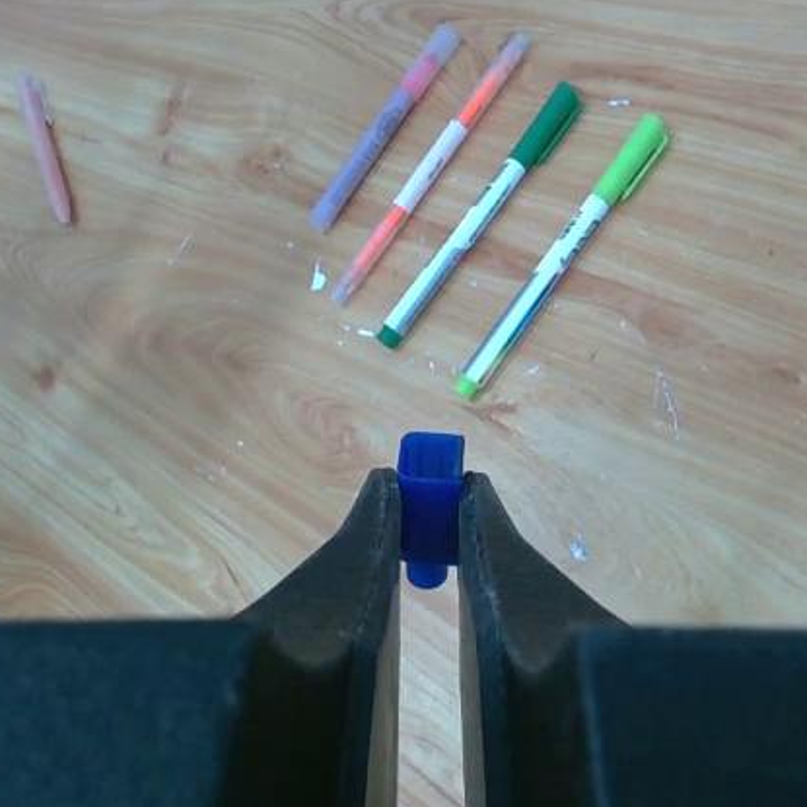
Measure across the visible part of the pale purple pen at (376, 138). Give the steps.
Actual size ≈ 12.0 cm
Opposite edges: (317, 226), (453, 27)
Size in pixels = √((453 - 317)² + (226 - 27)²) = 241 px
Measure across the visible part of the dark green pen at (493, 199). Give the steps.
Actual size ≈ 13.9 cm
Opposite edges: (387, 344), (574, 91)
Size in pixels = √((574 - 387)² + (344 - 91)²) = 315 px
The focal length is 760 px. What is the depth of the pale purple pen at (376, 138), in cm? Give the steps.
Distance = focal length · actual size / size in pixels = 760 · 12.0 / 241 = 37.8 cm
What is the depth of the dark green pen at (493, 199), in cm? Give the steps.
Distance = focal length · actual size / size in pixels = 760 · 13.9 / 315 = 33.5 cm
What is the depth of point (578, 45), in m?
0.351
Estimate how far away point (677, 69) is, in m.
0.328
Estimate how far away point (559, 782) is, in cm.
4.5
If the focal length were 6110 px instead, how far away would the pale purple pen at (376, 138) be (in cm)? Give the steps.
Distance = focal length · actual size / size in pixels = 6110 · 12.0 / 241 = 304.2 cm
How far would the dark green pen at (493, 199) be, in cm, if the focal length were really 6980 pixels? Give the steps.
Distance = focal length · actual size / size in pixels = 6980 · 13.9 / 315 = 308.0 cm
